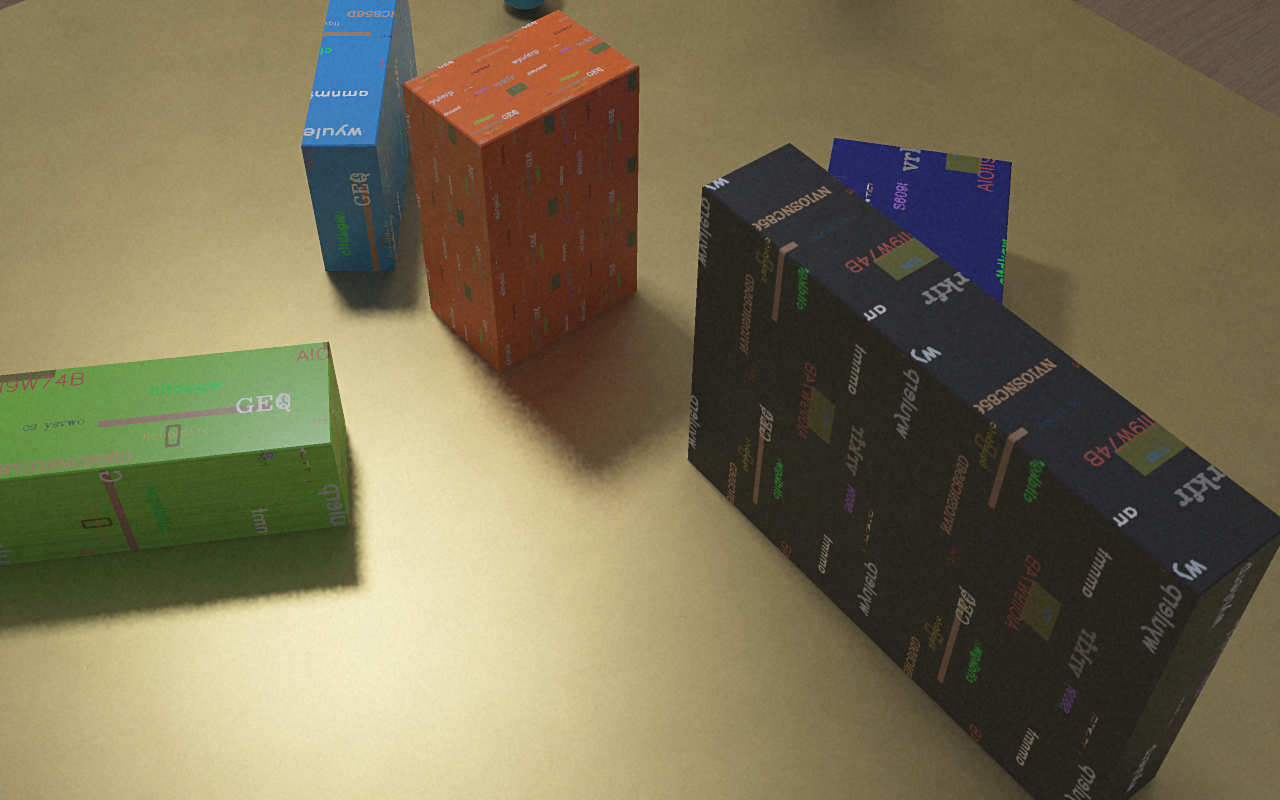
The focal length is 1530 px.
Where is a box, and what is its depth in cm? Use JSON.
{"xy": [962, 484], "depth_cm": 60.2}
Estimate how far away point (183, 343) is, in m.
0.848
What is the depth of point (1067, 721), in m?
0.620
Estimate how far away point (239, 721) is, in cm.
69.1
